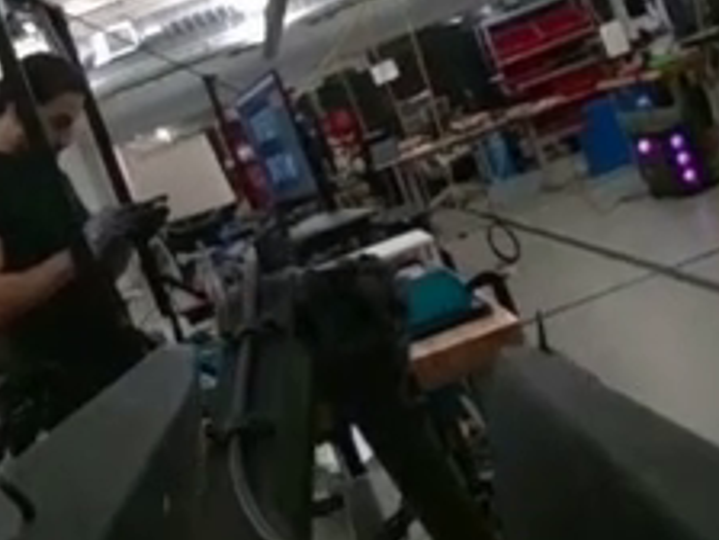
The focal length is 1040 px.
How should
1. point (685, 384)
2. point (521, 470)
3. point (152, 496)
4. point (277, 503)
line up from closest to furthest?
point (152, 496) → point (521, 470) → point (277, 503) → point (685, 384)

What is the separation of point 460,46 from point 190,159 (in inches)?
135.28

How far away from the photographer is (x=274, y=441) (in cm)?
45.4

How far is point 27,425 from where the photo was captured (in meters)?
2.061

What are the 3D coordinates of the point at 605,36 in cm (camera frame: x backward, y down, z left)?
(-608.5, -134.6, -139.4)

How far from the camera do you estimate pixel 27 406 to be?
208.3cm

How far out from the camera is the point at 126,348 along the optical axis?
7.417 feet

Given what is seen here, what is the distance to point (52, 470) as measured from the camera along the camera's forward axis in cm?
7.5

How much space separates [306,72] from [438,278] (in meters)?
3.904

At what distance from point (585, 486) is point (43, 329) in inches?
85.40

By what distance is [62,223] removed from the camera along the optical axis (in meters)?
2.125

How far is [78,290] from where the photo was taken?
7.106 ft

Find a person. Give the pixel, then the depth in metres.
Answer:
[43, 271], 2.084 metres

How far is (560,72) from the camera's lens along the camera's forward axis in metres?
6.091

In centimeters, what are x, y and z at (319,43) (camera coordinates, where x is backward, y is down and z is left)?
(-593.8, -130.4, 24.3)

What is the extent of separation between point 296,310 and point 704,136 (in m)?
6.080

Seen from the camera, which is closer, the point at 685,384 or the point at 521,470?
the point at 521,470

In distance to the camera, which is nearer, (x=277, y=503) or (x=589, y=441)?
(x=589, y=441)
